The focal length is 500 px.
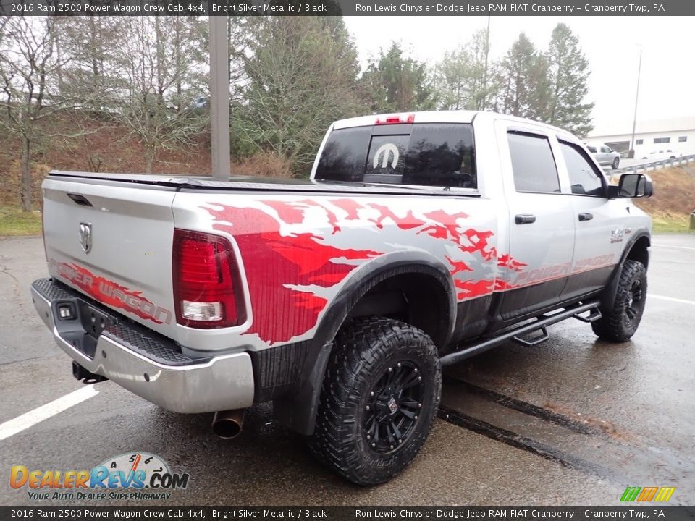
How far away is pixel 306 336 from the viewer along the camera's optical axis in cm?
213

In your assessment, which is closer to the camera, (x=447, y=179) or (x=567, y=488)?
(x=567, y=488)

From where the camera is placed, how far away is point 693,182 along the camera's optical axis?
32.7 metres

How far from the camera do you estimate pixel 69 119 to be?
50.8 ft

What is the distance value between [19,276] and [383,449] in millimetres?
6527

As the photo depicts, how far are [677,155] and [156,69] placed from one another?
57.8 meters

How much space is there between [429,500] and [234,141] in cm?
1988

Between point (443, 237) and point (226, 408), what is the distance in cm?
144

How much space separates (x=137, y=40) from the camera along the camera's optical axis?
49.9 feet

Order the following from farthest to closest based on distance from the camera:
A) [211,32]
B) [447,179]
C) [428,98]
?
[428,98]
[211,32]
[447,179]

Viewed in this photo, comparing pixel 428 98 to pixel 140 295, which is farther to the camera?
pixel 428 98

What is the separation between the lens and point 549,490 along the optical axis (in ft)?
8.18

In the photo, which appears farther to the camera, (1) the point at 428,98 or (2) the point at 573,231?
(1) the point at 428,98

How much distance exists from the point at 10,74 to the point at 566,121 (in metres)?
41.3

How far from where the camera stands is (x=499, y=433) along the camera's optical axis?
307 cm

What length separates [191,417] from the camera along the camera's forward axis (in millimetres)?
3182

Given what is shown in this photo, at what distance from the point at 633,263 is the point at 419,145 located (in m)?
2.73

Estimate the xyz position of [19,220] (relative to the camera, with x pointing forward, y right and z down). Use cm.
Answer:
(1259, -823, -101)

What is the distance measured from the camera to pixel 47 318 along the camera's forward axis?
2.67 meters

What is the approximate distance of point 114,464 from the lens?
2.63 meters

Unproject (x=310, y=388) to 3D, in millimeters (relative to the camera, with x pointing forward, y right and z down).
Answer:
(2178, -159, 558)

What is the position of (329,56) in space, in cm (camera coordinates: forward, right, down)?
(2069, -73, -844)

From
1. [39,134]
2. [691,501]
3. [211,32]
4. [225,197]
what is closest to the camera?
[225,197]
